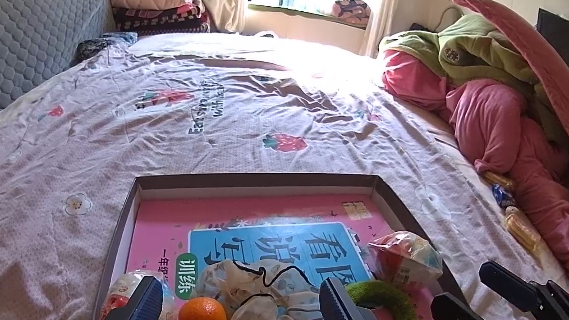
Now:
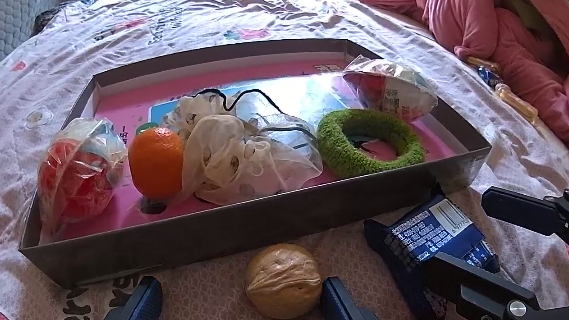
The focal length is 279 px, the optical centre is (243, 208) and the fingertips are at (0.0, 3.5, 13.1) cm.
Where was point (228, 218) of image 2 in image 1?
out of view
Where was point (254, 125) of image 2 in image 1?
[286, 301]
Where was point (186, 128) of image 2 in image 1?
[229, 298]
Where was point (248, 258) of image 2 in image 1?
out of view
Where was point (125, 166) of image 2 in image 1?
out of view
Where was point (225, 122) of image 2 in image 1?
[264, 315]
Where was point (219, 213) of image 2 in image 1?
out of view
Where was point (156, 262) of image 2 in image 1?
out of view
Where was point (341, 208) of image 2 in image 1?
out of view
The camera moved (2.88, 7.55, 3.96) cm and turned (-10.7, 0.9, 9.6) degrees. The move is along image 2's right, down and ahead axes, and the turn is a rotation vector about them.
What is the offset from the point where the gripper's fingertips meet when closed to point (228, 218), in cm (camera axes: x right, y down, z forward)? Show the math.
In image 1: out of view, so can't triangulate
Depth: about 11.8 cm
Right of the camera = (x - centre x) * depth / focal length = (228 - 243) * 11.8 / 279 = -0.6 cm
Down from the camera = (y - centre y) * depth / focal length = (218 - 208) * 11.8 / 279 = 0.4 cm
Offset = (right, down, depth) - fingertips = (-0.6, 0.4, 11.8) - (0.0, 3.5, 13.1) = (-0.6, -3.1, -1.3) cm
Between the fingers? no
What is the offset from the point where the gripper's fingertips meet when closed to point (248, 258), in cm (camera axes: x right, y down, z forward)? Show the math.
In image 1: out of view, so can't triangulate
Depth: about 13.6 cm
Right of the camera = (x - centre x) * depth / focal length = (248 - 243) * 13.6 / 279 = 0.2 cm
Down from the camera = (y - centre y) * depth / focal length = (258 - 208) * 13.6 / 279 = 2.4 cm
Offset = (right, down, depth) - fingertips = (0.2, 2.4, 13.6) - (0.0, 3.5, 13.1) = (0.2, -1.1, 0.5) cm
Between the fingers? maybe
